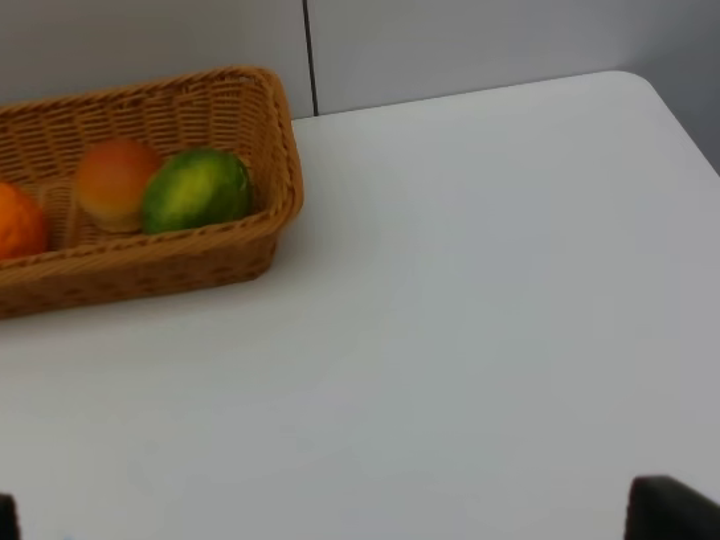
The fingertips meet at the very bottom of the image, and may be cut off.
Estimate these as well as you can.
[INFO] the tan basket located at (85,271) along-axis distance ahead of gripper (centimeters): 35.6
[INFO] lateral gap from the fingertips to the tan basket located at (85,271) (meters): left: 0.129
